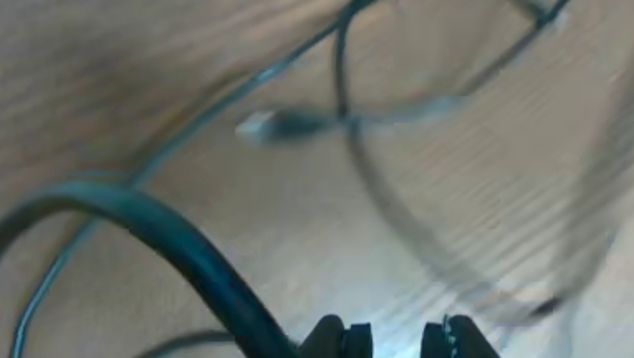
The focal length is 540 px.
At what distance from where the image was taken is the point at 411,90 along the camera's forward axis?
30.4cm

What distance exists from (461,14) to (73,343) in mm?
270

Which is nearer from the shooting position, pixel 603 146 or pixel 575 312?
pixel 575 312

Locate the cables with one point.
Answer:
(360, 120)

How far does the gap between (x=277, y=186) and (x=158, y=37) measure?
0.105 meters

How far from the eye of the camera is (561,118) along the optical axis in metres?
0.304

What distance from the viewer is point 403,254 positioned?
0.935 ft

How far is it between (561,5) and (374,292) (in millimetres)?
214

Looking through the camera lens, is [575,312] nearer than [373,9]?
Yes

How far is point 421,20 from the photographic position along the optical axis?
12.34 inches

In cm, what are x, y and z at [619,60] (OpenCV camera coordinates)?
(19.2, -7.5, 31.4)

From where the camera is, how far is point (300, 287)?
11.01 inches

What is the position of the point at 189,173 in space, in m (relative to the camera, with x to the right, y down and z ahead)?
(-0.064, -0.003, 0.289)

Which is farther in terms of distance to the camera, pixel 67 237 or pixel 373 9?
pixel 373 9

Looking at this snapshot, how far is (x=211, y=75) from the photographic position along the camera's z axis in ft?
0.986

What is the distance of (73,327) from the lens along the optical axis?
0.273 meters

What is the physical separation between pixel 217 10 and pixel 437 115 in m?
0.137

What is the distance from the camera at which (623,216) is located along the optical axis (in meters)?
0.294
